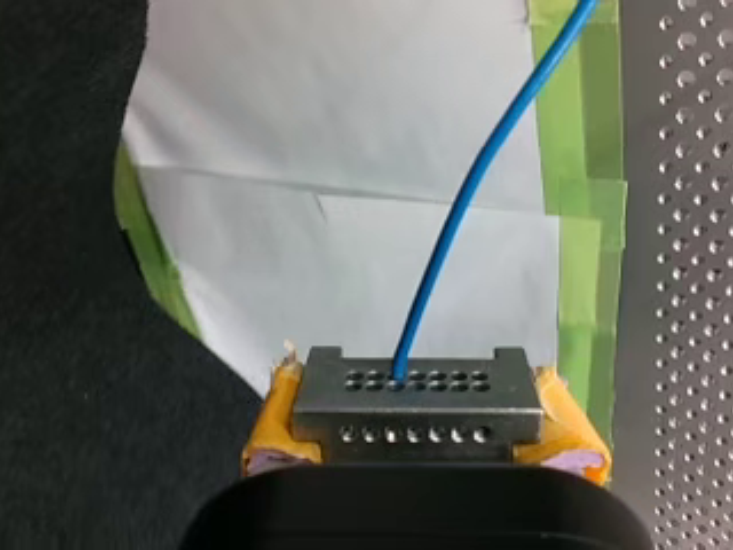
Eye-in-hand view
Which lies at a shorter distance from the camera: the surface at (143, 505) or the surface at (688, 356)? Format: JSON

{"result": "surface at (688, 356)"}

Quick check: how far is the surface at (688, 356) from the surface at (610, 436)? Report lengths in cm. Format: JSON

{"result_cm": 9.7}

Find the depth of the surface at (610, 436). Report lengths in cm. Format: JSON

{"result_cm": 51.0}

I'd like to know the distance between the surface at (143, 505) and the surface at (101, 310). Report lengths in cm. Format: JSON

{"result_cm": 18.2}

